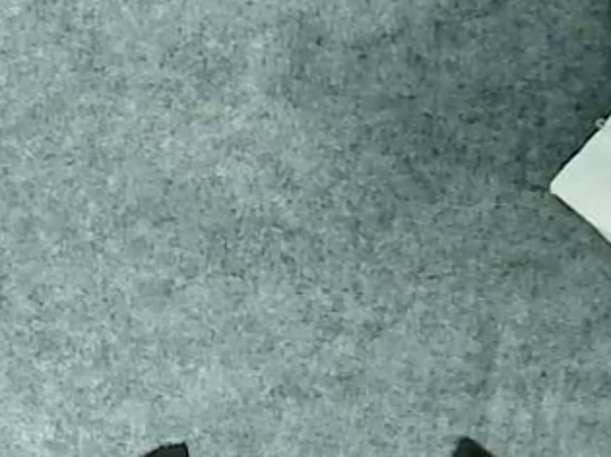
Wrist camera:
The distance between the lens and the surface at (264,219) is 211 mm.
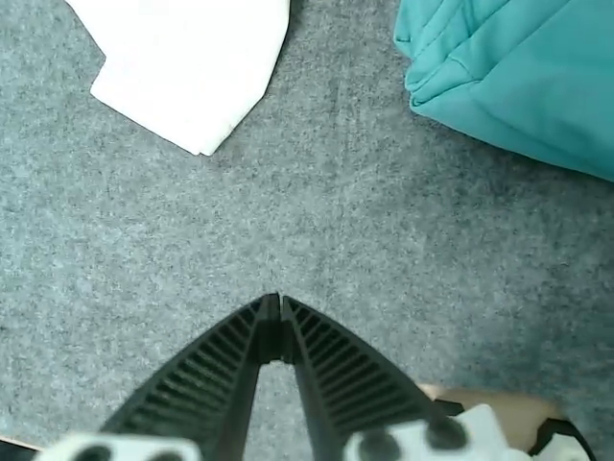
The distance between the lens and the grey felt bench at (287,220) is 242 mm.
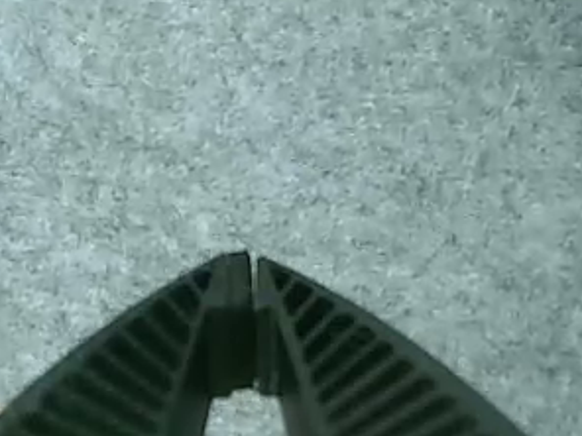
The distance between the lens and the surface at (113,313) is 270 mm.
